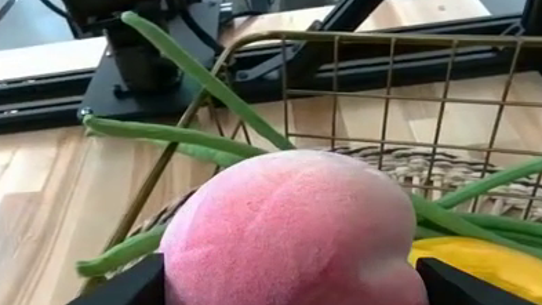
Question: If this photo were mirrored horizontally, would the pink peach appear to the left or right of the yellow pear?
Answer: right

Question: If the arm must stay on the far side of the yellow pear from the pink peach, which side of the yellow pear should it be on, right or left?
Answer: right

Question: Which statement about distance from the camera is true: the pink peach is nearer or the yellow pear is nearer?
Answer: the pink peach is nearer

